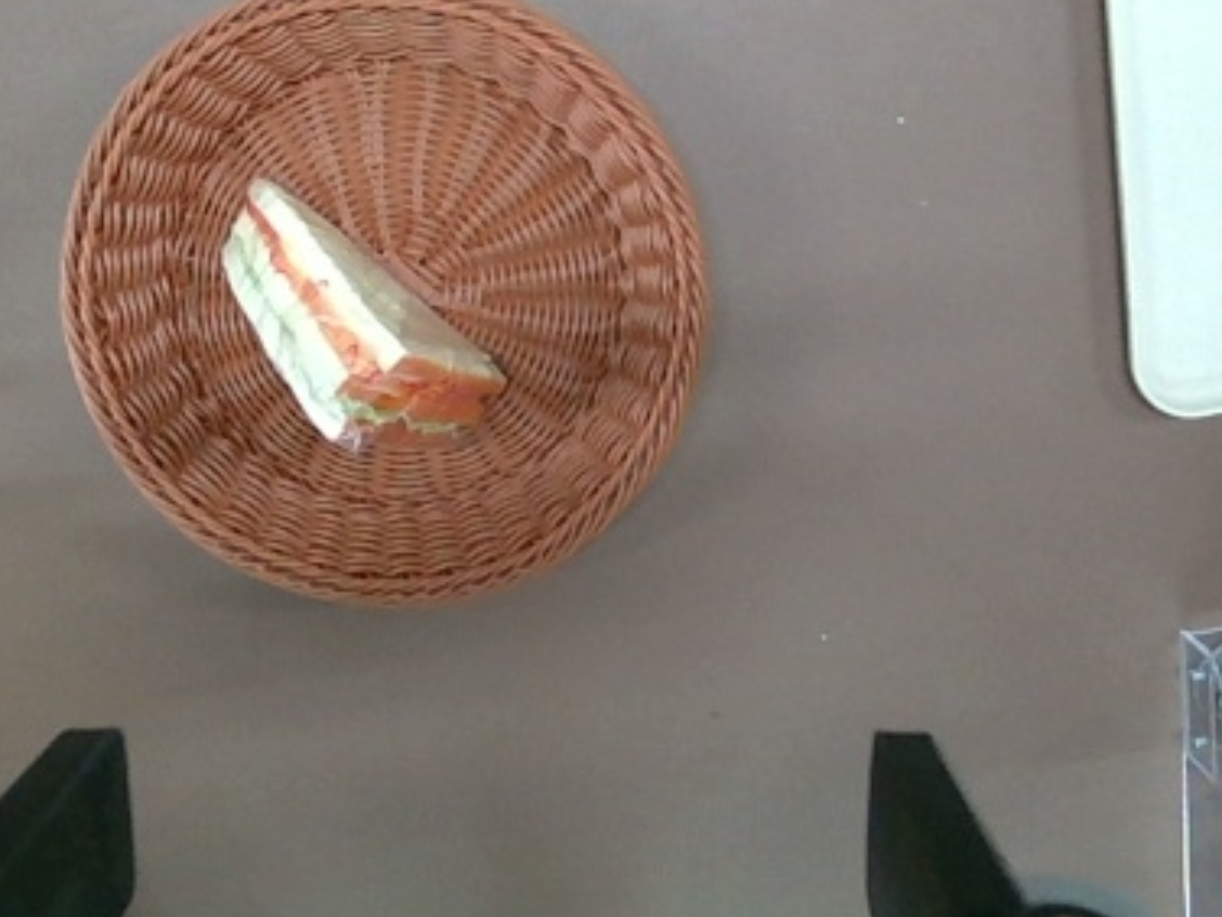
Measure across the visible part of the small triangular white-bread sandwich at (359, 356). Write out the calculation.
True size: about 13.8 cm
Opposite edges: (226, 243), (451, 435)
Size in pixels = sqrt((451 - 226)^2 + (435 - 243)^2) = 296 px
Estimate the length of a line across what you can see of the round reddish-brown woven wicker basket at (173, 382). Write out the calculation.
True size: about 29.2 cm
Opposite edges: (63, 289), (706, 289)
Size in pixels = 706 - 63 = 643 px
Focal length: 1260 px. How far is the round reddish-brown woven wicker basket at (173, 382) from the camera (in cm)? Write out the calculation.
Distance = focal length * true size / size in pixels = 1260 * 29.2 / 643 = 57.2 cm
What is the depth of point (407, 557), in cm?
61.6
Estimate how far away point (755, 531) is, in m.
0.67
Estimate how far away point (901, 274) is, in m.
0.64
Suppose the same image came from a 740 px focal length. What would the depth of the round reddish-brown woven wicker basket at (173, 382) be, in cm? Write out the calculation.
Distance = focal length * true size / size in pixels = 740 * 29.2 / 643 = 33.6 cm
